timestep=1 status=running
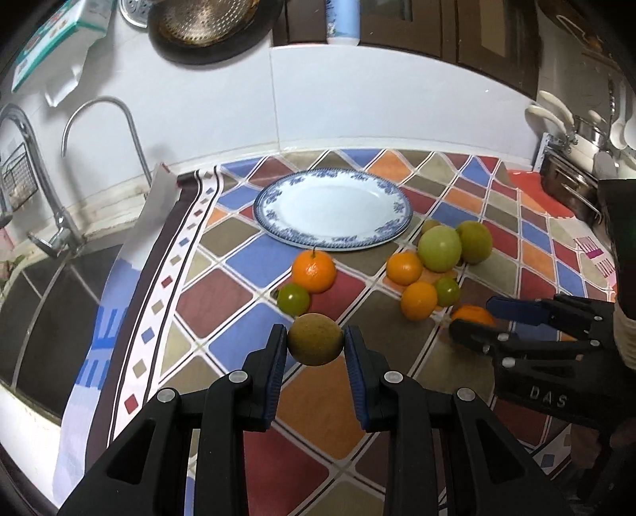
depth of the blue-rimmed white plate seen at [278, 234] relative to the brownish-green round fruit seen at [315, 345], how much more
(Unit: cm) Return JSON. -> {"answer_cm": 16.1}
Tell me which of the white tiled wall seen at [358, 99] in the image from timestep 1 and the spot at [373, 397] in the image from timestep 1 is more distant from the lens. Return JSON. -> {"answer": "white tiled wall seen at [358, 99] in the image from timestep 1"}
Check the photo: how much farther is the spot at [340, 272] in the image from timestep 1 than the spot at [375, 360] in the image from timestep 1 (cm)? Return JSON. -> {"answer_cm": 15.8}
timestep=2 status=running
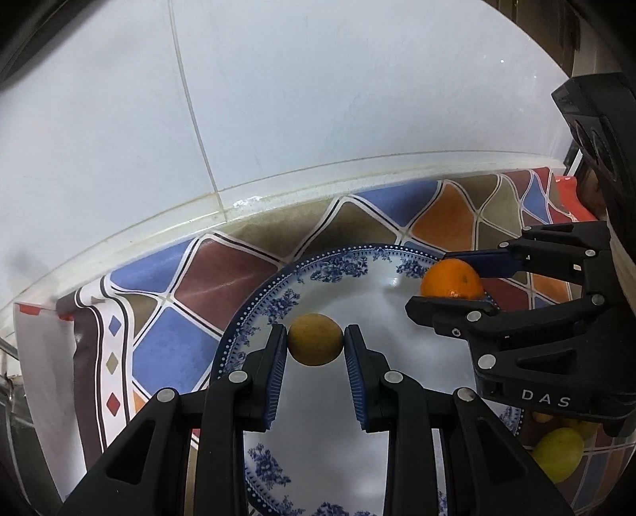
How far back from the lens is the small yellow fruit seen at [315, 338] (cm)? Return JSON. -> {"answer_cm": 11.3}
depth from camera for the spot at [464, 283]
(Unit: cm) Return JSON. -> {"answer_cm": 11.7}
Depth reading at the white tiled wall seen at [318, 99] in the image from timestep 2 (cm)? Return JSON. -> {"answer_cm": 13.8}
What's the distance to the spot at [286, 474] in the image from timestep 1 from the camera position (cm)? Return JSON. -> {"answer_cm": 11.8}
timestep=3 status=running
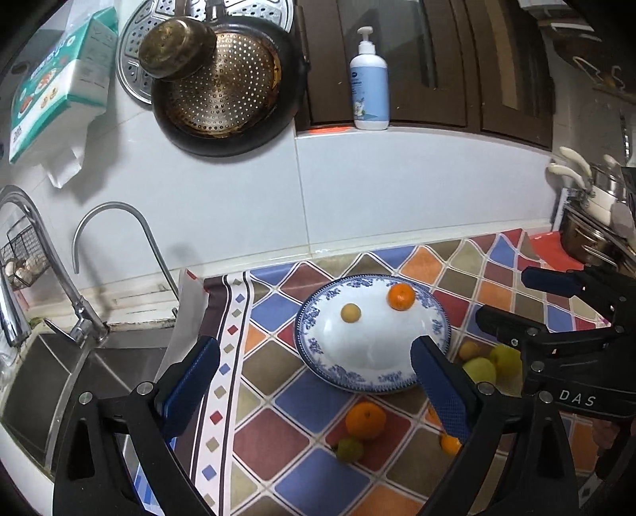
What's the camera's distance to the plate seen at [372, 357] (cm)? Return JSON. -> {"answer_cm": 29.1}
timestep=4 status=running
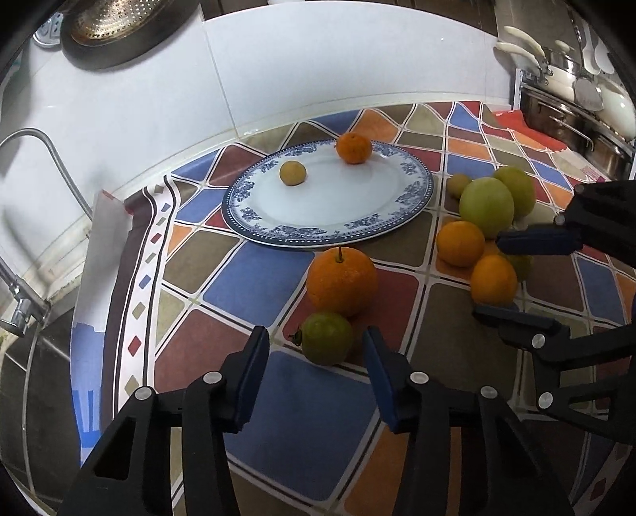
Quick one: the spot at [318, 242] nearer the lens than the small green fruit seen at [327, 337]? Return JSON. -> {"answer": false}
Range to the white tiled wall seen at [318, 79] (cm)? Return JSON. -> {"answer_cm": 29.1}
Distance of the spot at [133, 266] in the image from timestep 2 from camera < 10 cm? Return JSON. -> {"answer": false}
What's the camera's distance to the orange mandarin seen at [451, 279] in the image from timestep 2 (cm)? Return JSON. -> {"answer_cm": 12.0}
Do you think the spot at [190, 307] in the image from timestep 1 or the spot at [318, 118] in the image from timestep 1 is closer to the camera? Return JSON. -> {"answer": "spot at [190, 307] in the image from timestep 1"}
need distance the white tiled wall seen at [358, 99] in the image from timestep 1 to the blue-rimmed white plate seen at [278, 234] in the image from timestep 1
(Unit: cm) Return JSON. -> {"answer_cm": 30.7}
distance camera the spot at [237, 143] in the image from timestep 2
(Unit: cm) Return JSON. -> {"answer_cm": 14.4}
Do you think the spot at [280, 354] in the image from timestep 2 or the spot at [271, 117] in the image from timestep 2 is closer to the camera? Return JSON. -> {"answer": "spot at [280, 354] in the image from timestep 2"}
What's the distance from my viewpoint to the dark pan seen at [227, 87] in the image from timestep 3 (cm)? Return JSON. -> {"answer_cm": 23.2}
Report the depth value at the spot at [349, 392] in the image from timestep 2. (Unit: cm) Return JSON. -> {"answer_cm": 13.7}
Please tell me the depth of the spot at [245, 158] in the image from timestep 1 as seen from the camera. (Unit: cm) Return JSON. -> {"answer_cm": 39.9}
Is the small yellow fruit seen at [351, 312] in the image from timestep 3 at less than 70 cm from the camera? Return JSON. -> {"answer": true}
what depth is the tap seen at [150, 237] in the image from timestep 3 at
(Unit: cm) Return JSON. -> {"answer_cm": 28.0}
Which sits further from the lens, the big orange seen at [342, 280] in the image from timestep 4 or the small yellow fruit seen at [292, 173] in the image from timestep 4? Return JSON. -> {"answer": "small yellow fruit"}
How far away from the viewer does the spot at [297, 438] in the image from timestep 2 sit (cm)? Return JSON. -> {"answer_cm": 11.9}
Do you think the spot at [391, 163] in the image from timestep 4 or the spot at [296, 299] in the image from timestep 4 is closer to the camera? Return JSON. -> {"answer": "spot at [296, 299] in the image from timestep 4"}
